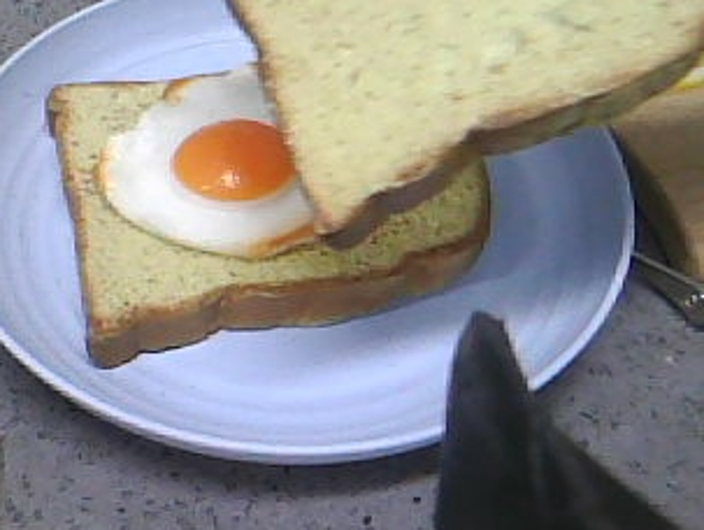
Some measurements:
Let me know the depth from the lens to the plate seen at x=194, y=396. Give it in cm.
34.3
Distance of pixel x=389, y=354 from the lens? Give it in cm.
36.4
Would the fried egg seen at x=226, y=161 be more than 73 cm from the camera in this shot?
no
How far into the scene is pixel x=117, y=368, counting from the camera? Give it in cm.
34.7
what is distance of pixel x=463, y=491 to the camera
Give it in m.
0.114
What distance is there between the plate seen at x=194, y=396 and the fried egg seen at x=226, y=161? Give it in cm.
7.8
